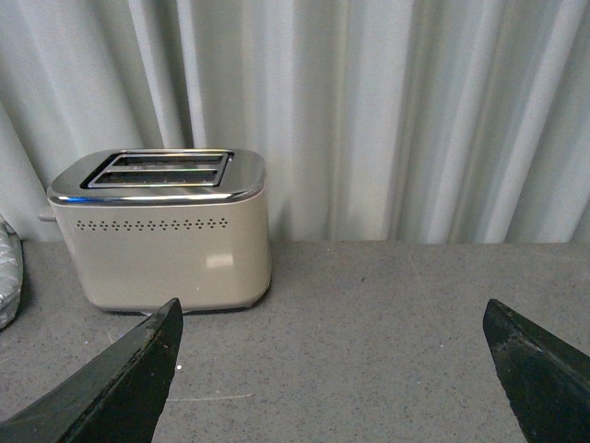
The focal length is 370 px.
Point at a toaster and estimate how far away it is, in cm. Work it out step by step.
Position in the image: (160, 225)
Opposite edges: (63, 233), (267, 227)
Apparent span = sqrt((267 - 63)**2 + (233 - 227)**2) = 204 px
Real span ~ 23.8 cm
Distance from the camera = focal length * real span / apparent span = 370 * 23.8 / 204 = 43.2 cm
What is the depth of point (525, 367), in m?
0.083
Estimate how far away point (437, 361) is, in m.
0.431
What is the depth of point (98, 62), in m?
0.505
